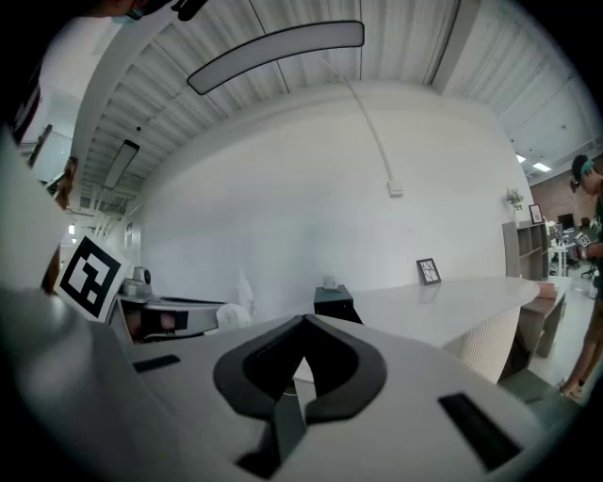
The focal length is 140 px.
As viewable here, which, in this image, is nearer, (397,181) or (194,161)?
(397,181)

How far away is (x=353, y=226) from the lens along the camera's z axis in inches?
31.75

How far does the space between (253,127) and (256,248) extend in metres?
1.065

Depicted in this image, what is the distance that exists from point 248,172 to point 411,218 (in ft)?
3.821

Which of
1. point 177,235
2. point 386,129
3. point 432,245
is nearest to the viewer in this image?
point 432,245

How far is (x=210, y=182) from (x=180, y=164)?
2.335 feet

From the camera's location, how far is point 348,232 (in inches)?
31.88

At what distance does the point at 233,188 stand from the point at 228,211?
0.182m

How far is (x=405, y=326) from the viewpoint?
338 millimetres

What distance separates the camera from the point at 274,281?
870 mm

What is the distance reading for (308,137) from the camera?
90.9cm

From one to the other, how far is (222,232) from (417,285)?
1.330 meters

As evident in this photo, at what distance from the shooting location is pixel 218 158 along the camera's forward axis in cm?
106.7

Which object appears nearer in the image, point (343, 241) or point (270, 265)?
point (343, 241)

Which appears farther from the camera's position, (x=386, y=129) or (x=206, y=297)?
(x=206, y=297)

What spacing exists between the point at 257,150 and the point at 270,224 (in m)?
0.635

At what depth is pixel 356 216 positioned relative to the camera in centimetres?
80.7

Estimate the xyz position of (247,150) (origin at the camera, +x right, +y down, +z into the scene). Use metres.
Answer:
(-0.457, -0.750, 1.006)

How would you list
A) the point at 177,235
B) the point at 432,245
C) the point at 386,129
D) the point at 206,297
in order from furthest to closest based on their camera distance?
the point at 177,235 > the point at 206,297 > the point at 386,129 > the point at 432,245

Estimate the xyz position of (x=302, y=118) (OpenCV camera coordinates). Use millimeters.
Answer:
(-2, -999, 938)

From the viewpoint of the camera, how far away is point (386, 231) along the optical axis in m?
0.766

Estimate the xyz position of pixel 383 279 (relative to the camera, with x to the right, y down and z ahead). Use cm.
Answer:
(46.8, 21.8, 74.8)

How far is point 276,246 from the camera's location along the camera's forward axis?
0.887 metres
